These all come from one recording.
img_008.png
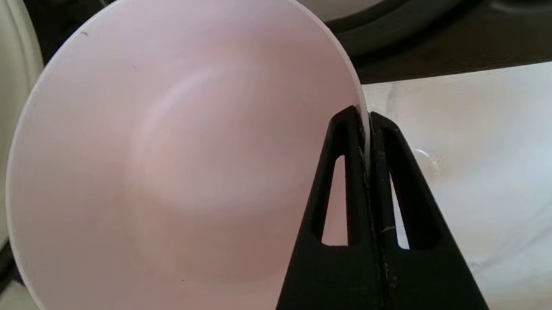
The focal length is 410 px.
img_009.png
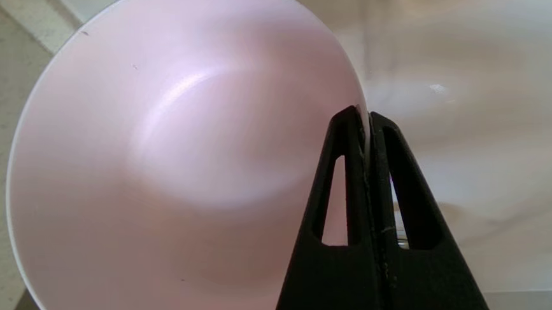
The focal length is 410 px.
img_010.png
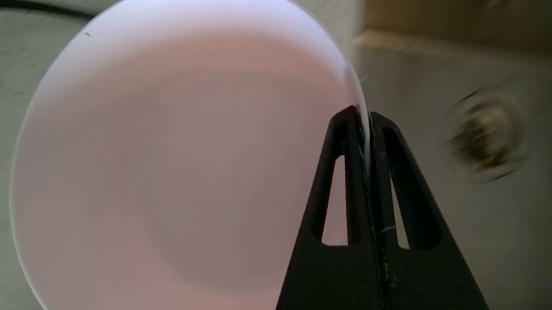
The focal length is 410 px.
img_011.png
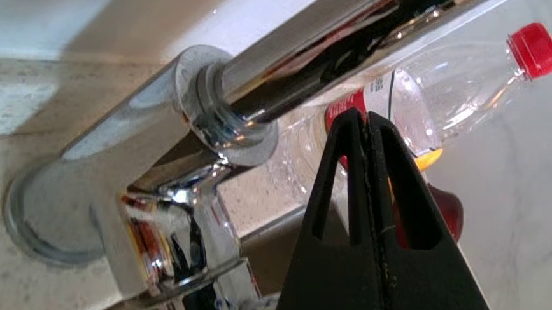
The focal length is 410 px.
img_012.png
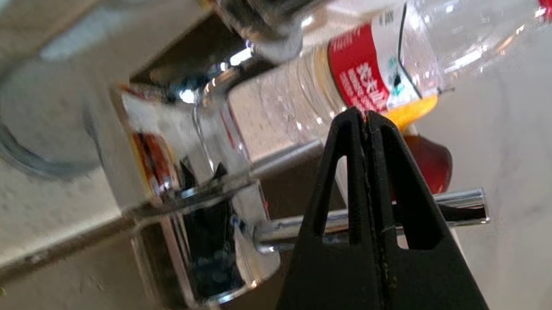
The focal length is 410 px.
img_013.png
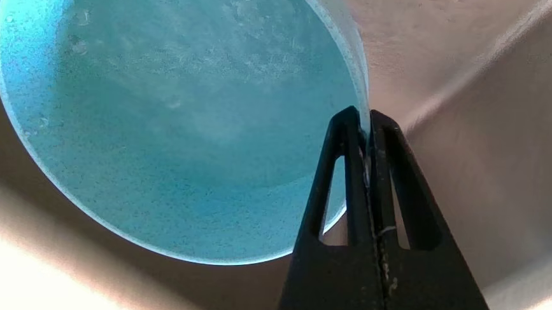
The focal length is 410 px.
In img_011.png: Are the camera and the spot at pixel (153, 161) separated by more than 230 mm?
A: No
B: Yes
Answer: A: No
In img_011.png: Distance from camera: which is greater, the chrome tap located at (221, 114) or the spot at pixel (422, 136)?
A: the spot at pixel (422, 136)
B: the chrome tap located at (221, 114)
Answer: A: the spot at pixel (422, 136)
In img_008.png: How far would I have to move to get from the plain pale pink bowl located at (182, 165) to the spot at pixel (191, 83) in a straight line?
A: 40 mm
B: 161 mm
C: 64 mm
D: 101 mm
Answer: A: 40 mm
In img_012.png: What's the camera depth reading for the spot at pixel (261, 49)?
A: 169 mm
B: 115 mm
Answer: B: 115 mm
